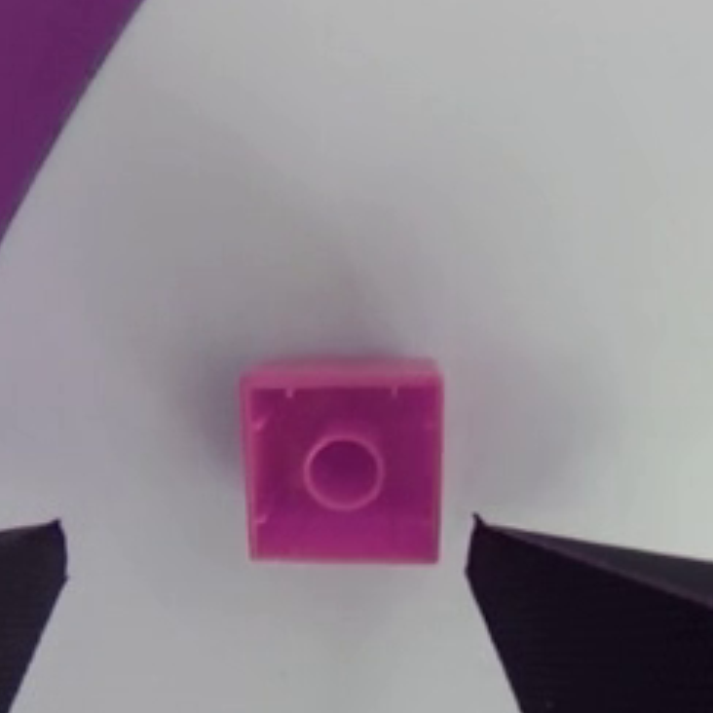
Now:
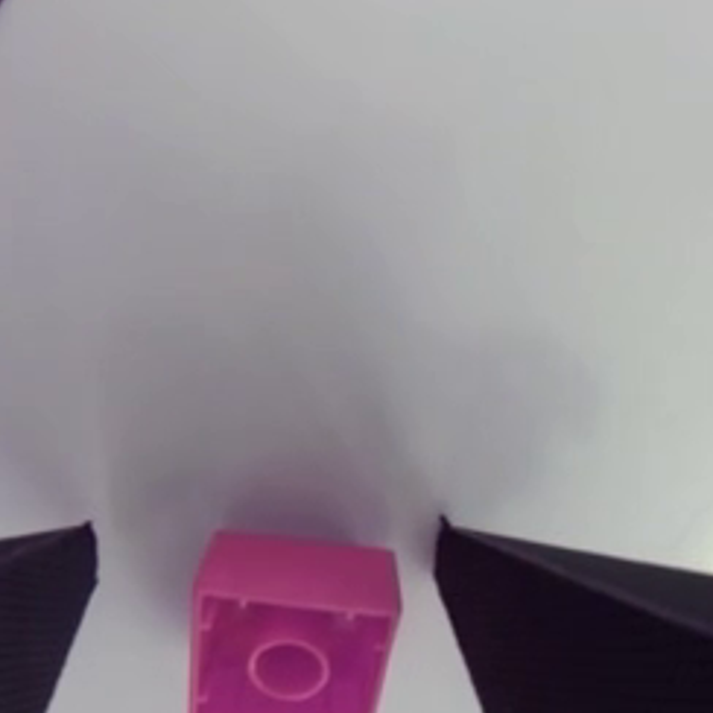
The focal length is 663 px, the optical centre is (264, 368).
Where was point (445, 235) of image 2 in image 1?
[629, 67]
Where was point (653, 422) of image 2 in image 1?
out of view
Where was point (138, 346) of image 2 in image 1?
[374, 148]
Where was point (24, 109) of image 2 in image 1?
out of view
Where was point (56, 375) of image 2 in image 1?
[289, 177]
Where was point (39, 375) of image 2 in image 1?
[270, 177]
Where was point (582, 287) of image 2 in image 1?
out of view
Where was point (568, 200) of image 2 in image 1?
out of view
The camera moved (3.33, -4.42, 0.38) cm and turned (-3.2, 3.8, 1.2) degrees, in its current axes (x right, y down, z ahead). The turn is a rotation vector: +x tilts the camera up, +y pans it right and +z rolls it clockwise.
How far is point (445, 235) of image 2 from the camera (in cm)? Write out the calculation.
Match in image 1: (629, 67)
Lens distortion: too large to triangulate
Depth ≈ 10.2 cm
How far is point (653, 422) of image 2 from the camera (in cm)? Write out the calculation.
Match in image 1: out of view, so can't triangulate
Depth ≈ 10.4 cm
